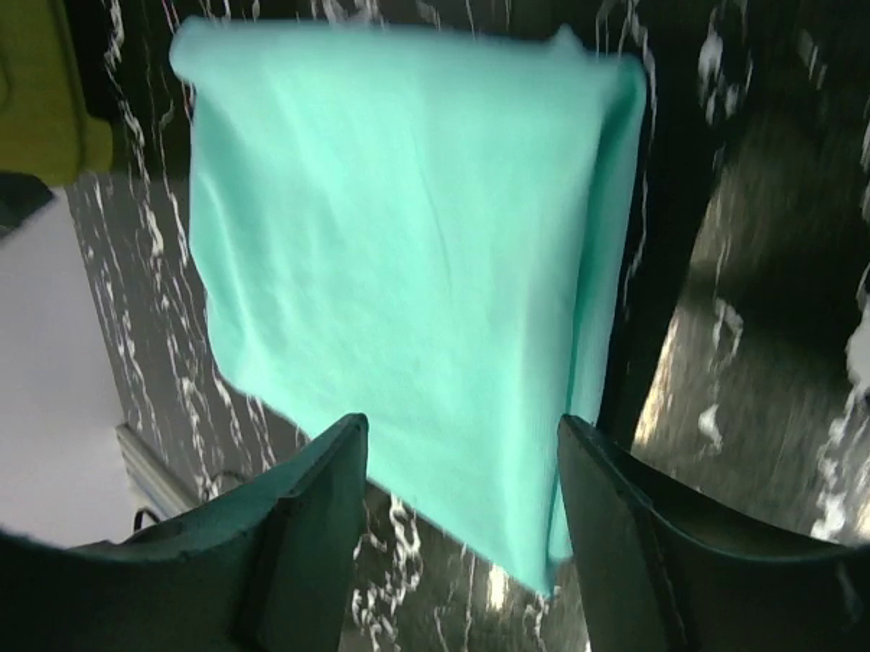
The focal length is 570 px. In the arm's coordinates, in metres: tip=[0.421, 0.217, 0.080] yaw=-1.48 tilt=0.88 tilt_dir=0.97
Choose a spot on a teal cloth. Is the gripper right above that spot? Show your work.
Teal cloth: at (411, 194)
Where the gripper would land: (561, 374)
Offset right in the image ≈ -0.061 m
Offset up in the image ≈ 0.054 m
Image right, in the arm's axes = (cos(yaw), sin(yaw)) = (cos(-1.48), sin(-1.48)) = (0.091, -0.996)
Image up, in the arm's axes = (-sin(yaw), cos(yaw)) = (0.996, 0.091)
Move = offset right × image right + offset up × image up = -0.061 × (0.091, -0.996) + 0.054 × (0.996, 0.091) = (0.048, 0.066) m
New position = tip + move = (0.421, 0.217) + (0.048, 0.066) = (0.469, 0.283) m
Distance to move = √(0.048² + 0.066²) = 0.082 m
Lined up (within 0.02 m)? 0.082 ≥ 0.02, so no
